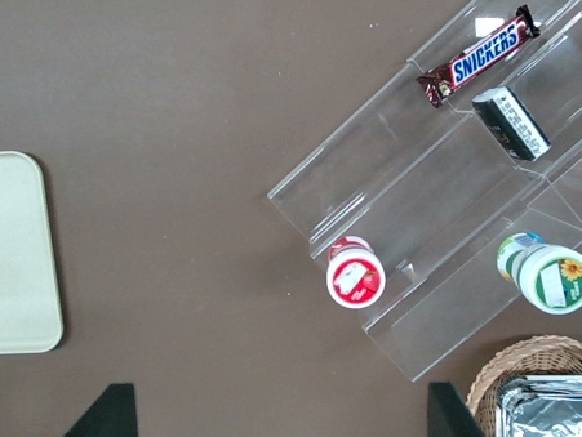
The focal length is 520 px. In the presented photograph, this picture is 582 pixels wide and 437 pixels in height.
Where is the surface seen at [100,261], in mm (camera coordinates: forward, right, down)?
(661, -240, 54)

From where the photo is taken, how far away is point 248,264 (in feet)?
2.123

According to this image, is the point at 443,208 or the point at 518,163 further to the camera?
the point at 443,208

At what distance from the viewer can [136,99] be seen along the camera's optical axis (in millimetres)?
622

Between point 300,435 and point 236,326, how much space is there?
0.558ft

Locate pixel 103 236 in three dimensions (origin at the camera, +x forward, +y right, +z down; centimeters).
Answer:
(65.5, -23.3, 2.2)

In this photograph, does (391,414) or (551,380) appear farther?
(391,414)

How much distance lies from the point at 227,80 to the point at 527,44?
34.0cm

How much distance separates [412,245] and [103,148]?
15.56 inches

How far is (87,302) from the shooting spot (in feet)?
2.206

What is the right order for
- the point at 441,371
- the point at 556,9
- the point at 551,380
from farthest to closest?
the point at 441,371
the point at 551,380
the point at 556,9

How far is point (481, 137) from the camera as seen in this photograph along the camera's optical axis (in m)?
0.601

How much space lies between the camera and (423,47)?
22.78 inches

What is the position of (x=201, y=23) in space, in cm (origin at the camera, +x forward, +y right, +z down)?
(59.9, -10.3, -22.7)

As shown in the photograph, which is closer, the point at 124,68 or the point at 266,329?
the point at 124,68

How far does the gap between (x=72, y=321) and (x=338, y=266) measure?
40.6cm

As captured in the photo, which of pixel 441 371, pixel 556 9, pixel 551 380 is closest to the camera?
pixel 556 9

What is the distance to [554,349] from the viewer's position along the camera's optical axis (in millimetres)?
618

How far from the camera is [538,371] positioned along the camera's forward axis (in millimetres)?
626

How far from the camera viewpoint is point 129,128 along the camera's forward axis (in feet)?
2.064

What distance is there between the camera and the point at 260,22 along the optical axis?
59.4 cm

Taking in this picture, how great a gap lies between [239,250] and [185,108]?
18.5 centimetres

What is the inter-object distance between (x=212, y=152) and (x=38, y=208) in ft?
0.746
